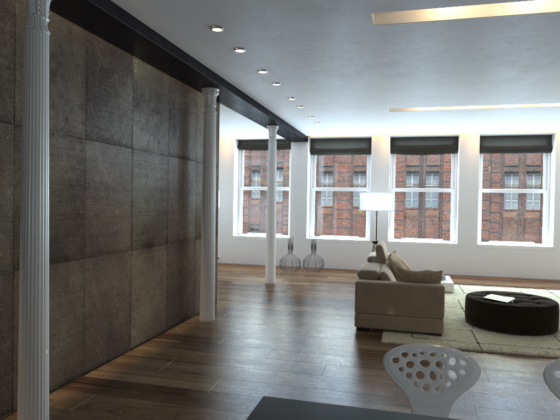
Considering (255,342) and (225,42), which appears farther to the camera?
(255,342)

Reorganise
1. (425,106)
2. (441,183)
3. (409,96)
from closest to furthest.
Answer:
1. (409,96)
2. (425,106)
3. (441,183)

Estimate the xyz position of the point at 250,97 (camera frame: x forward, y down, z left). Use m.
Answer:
(6.95, -1.62, 0.43)

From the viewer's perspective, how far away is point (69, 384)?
12.9 feet

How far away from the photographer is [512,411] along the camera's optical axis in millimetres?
3538

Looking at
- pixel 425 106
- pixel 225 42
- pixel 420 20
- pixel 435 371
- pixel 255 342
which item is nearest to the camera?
pixel 435 371

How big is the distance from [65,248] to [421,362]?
3349 millimetres

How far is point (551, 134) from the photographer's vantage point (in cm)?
1003

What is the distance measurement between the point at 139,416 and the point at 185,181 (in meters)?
3.14

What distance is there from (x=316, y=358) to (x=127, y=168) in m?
2.59

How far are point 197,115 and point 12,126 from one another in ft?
10.1

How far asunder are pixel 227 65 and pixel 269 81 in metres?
0.79

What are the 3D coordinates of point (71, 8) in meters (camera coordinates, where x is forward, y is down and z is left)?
(3.55, -1.48, 1.53)

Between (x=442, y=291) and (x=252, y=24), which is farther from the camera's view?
(x=442, y=291)

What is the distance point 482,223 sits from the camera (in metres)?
10.5

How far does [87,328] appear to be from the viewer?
4144 millimetres

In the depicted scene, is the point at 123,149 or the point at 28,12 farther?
the point at 123,149

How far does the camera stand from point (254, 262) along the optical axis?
451 inches

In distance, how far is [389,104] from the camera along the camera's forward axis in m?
7.28

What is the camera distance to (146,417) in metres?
3.34

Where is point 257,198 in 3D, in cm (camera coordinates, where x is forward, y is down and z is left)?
(1178, -29, 55)

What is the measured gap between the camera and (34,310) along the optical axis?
316 cm

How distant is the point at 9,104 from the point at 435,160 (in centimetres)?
918
